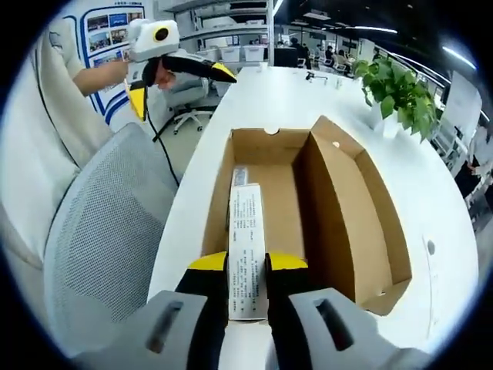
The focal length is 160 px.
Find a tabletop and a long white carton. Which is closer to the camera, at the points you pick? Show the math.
Tabletop: pixel (262, 92), depth: about 67.7 cm
Long white carton: pixel (246, 262), depth: about 10.7 cm
Comparison: 10.7 < 67.7
Closer: long white carton
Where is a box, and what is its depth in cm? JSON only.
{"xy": [308, 208], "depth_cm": 26.4}
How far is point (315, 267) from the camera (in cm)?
20.0
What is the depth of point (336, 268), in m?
0.152
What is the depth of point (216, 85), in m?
2.127
